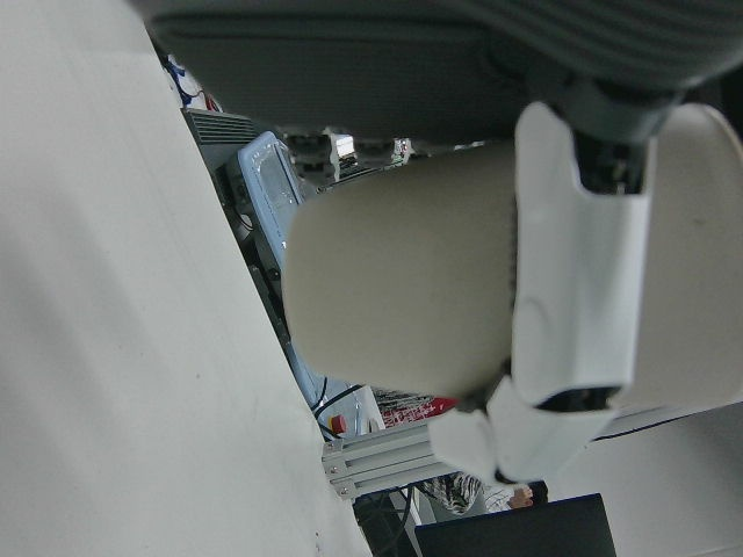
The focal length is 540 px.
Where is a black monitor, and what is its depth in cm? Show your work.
Pixel: (571, 527)
Edges: (427, 525), (607, 525)
Span in the image = 607 - 427 = 180 px
Physical span: about 29.0 cm
Distance = focal length * physical span / span in the image = 540 * 29.0 / 180 = 87.0 cm
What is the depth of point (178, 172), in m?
0.48
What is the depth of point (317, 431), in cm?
63.5
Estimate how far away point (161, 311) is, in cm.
38.7
